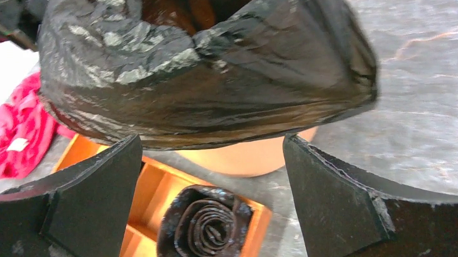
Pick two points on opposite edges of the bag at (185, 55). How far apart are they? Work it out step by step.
Physical size: about 24.2 cm
Edge pixels: (40, 55), (374, 55)
Size in pixels = 374 - 40 = 334 px
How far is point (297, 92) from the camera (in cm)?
16.6
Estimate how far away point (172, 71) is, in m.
0.146
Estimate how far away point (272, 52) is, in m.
0.149
